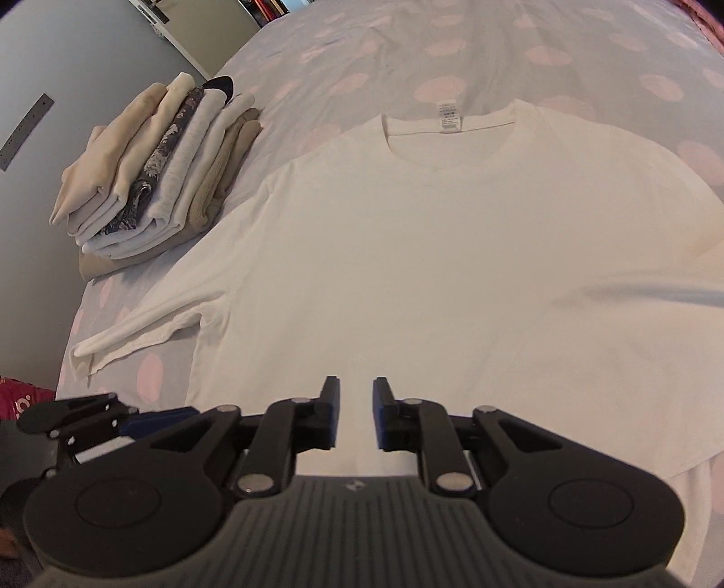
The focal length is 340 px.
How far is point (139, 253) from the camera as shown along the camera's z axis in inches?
19.04

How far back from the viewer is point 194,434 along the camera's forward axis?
0.076 m

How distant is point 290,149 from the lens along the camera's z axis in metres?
0.451

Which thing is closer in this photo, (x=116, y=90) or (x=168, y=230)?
(x=168, y=230)

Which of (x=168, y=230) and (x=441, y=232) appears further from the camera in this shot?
(x=168, y=230)

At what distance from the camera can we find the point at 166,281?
0.452 meters

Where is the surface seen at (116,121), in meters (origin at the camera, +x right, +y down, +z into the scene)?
(-0.362, -0.277, 0.350)

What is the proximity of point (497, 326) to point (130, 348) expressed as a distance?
51.1cm

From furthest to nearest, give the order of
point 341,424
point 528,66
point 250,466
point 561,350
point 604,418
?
point 528,66, point 341,424, point 561,350, point 604,418, point 250,466

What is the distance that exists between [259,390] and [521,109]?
1.345 ft

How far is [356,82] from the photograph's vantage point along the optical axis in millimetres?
463

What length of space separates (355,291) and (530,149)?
0.752 feet

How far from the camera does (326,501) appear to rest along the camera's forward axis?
5.2 centimetres

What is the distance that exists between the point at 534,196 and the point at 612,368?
6.43 inches

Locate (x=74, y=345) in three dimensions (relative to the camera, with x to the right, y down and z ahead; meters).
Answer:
(-0.693, 0.092, 0.602)

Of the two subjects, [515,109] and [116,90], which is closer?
[515,109]

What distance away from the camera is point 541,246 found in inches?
9.69

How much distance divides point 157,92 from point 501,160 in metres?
0.512

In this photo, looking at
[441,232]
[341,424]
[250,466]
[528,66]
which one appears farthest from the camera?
[528,66]

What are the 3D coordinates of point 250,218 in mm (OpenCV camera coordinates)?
(-143, -117, 415)

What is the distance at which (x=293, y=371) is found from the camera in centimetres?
29.7

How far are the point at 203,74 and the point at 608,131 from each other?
2135 millimetres

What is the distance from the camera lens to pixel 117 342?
47.6 cm
